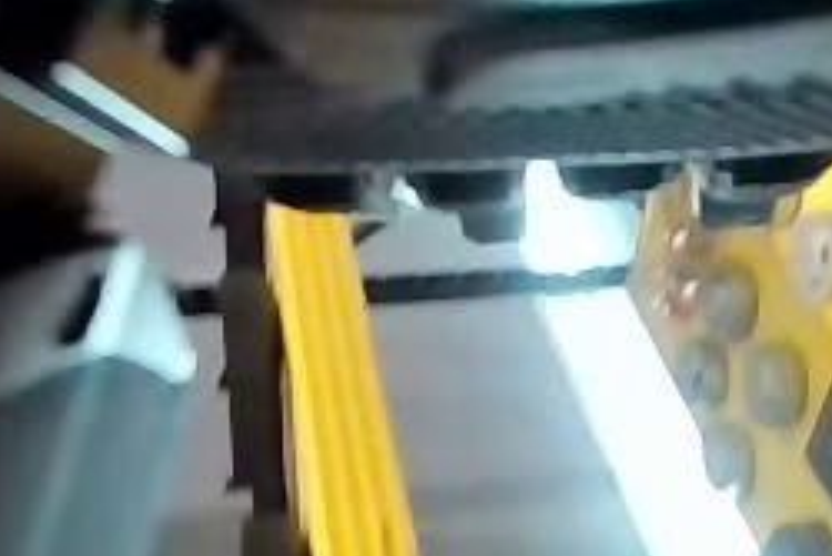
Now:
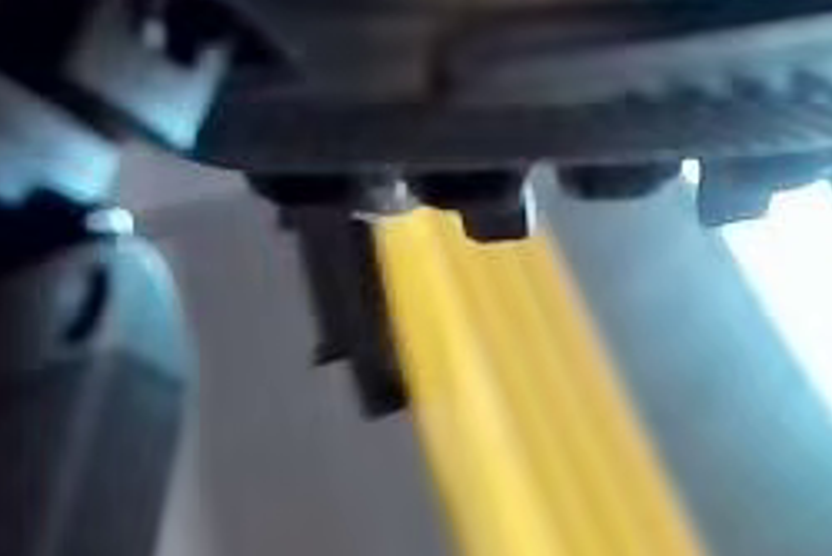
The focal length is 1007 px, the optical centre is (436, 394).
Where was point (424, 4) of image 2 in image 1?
on the gripper
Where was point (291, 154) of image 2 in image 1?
on the gripper
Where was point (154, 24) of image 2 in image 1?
on the gripper
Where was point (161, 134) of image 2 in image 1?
on the gripper
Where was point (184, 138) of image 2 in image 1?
on the gripper
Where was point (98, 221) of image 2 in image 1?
on the gripper
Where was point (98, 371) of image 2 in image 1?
on the gripper
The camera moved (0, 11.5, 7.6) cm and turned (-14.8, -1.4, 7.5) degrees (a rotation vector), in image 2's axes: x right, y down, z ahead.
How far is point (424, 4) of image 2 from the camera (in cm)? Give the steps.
Match in image 1: it moves with the camera, so can't triangulate
Estimated depth ≈ 5.4 cm
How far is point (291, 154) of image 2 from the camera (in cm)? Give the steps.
Match in image 1: it moves with the camera, so can't triangulate
Estimated depth ≈ 6.8 cm
